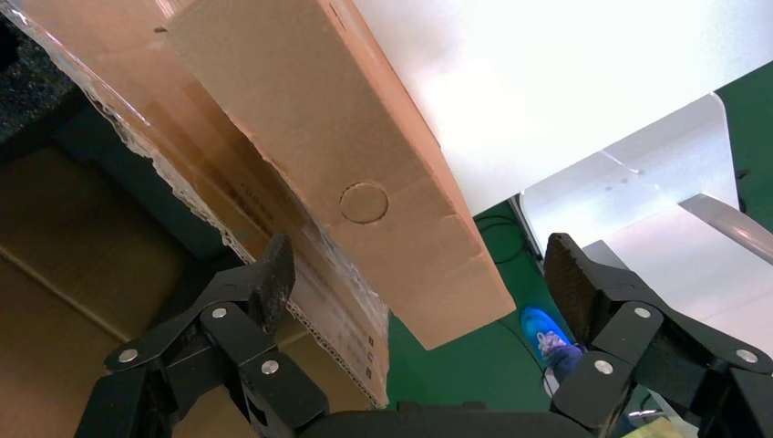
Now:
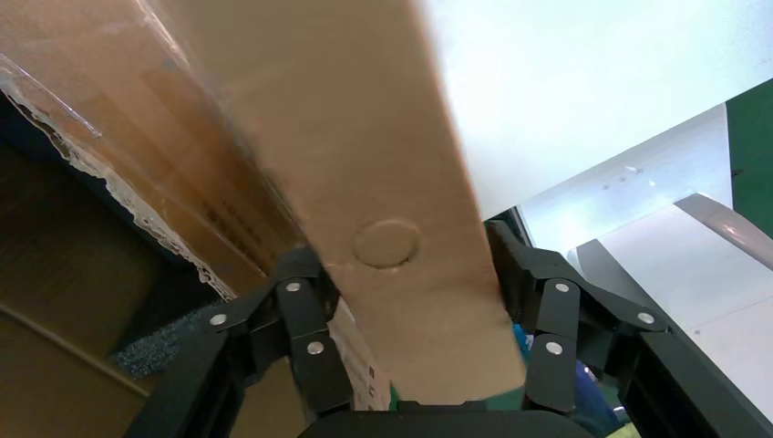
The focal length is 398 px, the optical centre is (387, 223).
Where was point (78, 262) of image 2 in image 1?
[115, 254]
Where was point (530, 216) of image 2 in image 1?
[534, 217]
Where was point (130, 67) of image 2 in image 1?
[170, 75]
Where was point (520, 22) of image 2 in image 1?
[502, 32]
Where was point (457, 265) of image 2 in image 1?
[419, 216]
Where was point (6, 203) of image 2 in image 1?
[58, 201]
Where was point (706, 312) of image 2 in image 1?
[708, 308]
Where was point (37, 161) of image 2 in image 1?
[83, 165]
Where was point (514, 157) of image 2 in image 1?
[504, 154]
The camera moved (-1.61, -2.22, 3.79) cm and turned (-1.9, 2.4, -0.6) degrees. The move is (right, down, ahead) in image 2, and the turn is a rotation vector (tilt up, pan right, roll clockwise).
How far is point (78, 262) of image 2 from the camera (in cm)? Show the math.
Same point in image 1: (115, 254)
Lens distortion: small
With the camera's turn undone = (115, 254) rotated by (1.9, -2.4, 0.6) degrees = (90, 238)
Shift in y = 238 - 262 = -24 px
Pixels from centre = 238 - 223 = 15 px
Depth = (focal length × move down - pixels from centre × move ahead) / shift = (398 × (-2.22) - 15 × 3.79) / (-24) = (-883.56 - 56.85) / (-24) = -940.41 / (-24) = 39.2 cm
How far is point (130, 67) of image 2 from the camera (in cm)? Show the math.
Same point in image 1: (170, 75)
Lens distortion: small
With the camera's turn undone = (170, 75) rotated by (1.9, -2.4, 0.6) degrees = (146, 53)
Shift in x = 146 - 130 = 16 px
Pixels from centre = 146 - 387 = -241 px
Depth = (focal length × move right - pixels from centre × move ahead) / shift = (398 × (-1.61) - (-241) × 3.79) / 16 = (-640.78 - (-913.39)) / 16 = 272.61 / 16 = 17.0 cm
